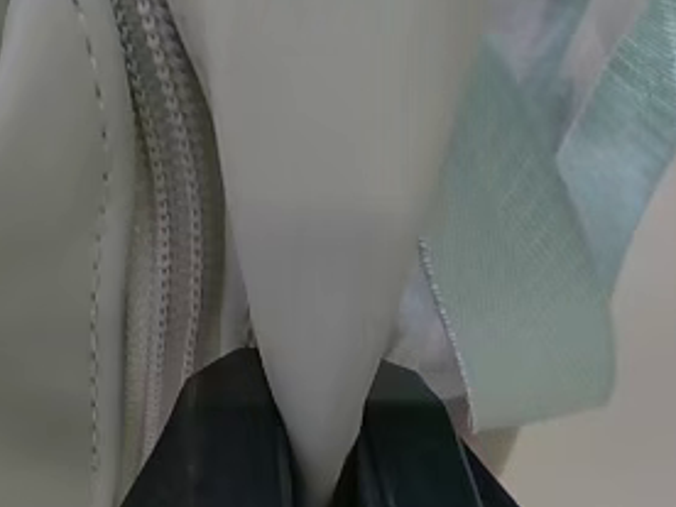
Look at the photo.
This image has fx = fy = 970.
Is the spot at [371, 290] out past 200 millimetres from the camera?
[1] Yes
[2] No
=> 2
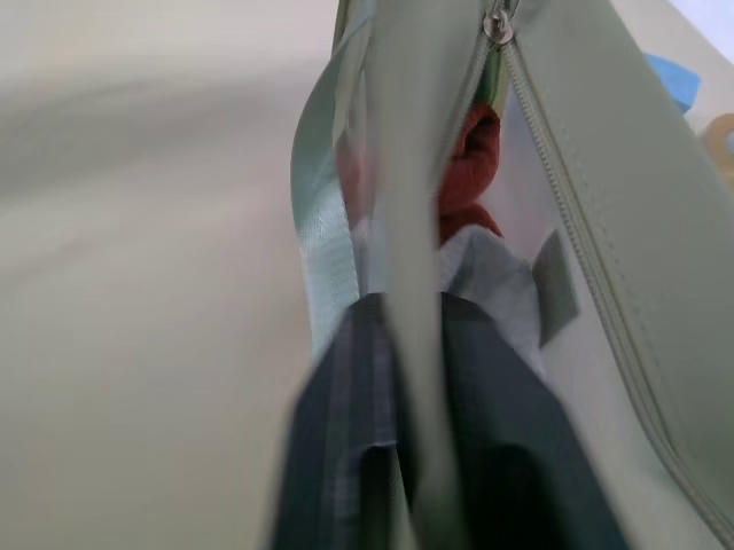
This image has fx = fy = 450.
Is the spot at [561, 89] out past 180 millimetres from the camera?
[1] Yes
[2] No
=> 2
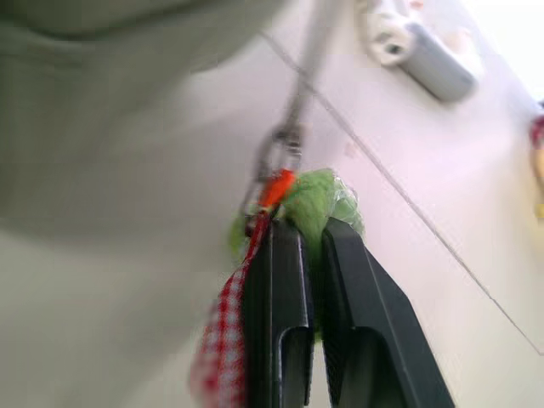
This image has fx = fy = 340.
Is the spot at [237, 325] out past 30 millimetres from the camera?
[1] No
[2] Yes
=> 2
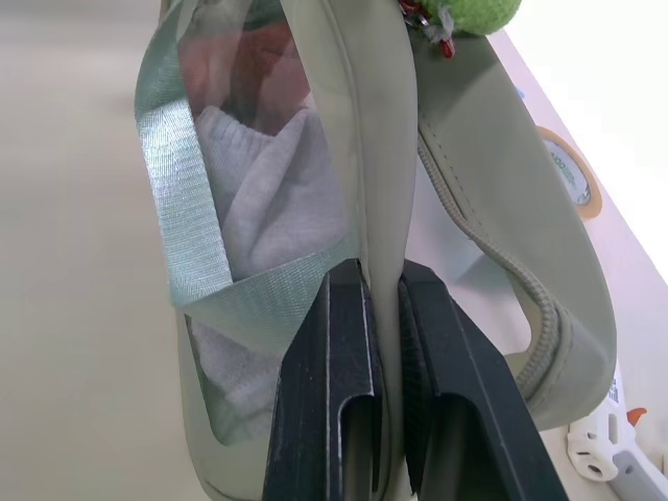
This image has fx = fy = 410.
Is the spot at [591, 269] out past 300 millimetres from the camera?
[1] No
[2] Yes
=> 1
